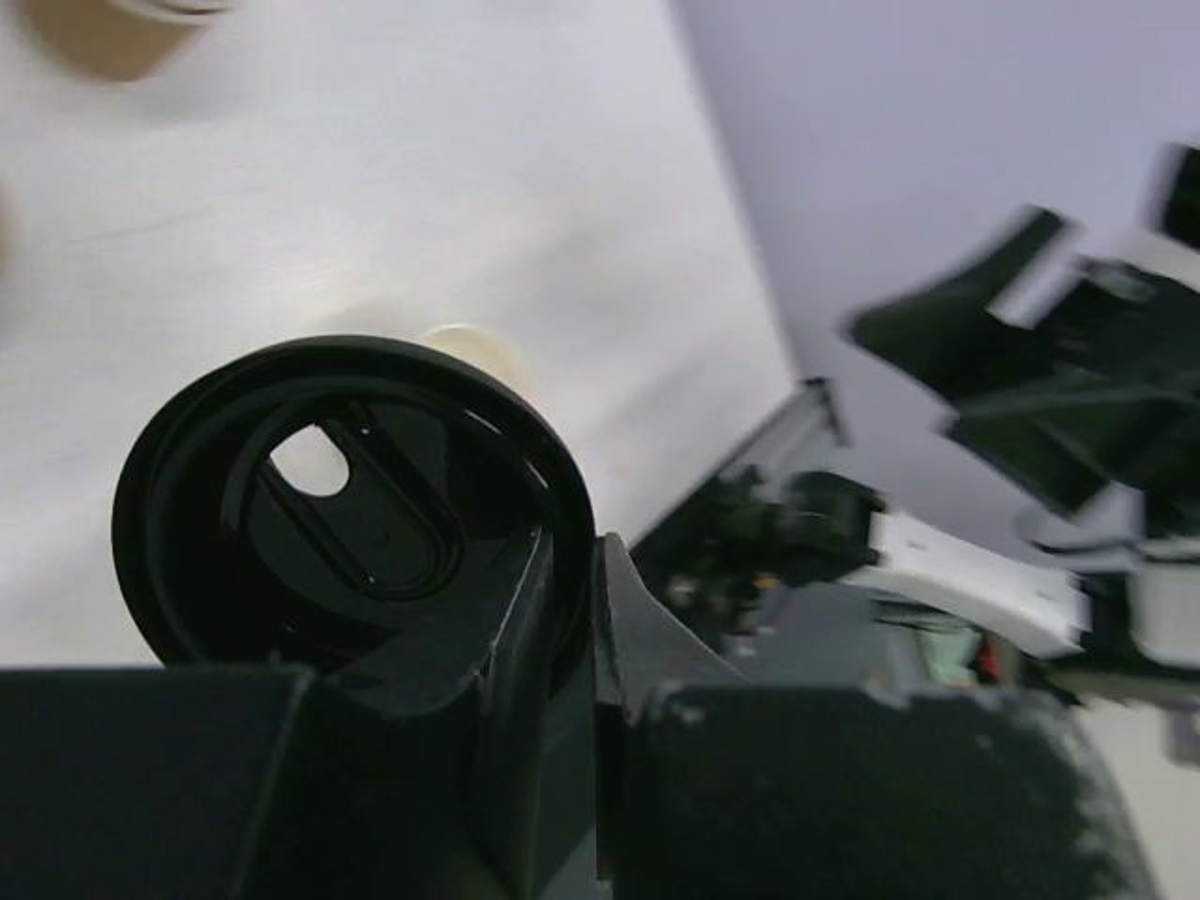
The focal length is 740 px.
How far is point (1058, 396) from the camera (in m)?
0.295
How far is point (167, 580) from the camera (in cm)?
14.4
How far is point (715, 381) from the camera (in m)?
0.734
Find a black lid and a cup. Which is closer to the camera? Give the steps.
Black lid: at (244, 567), depth ≈ 15.3 cm
Cup: at (115, 38), depth ≈ 31.6 cm
Comparison: 15.3 < 31.6
Answer: black lid
